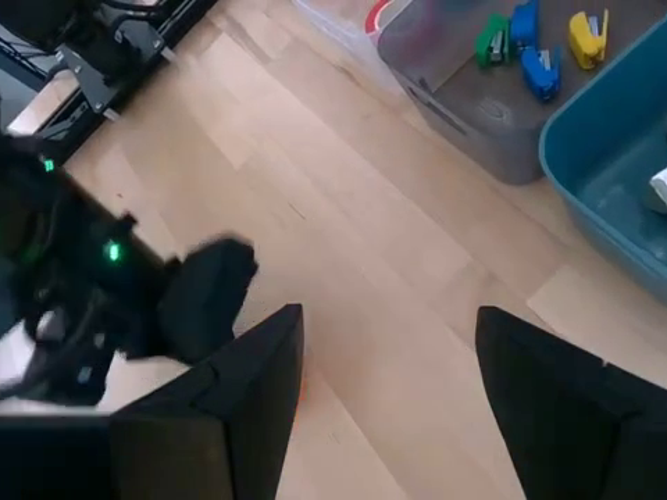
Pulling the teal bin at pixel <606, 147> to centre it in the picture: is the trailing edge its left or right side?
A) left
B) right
B

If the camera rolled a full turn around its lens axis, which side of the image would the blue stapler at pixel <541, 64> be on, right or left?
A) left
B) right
B

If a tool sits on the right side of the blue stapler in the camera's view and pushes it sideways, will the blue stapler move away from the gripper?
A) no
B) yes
A

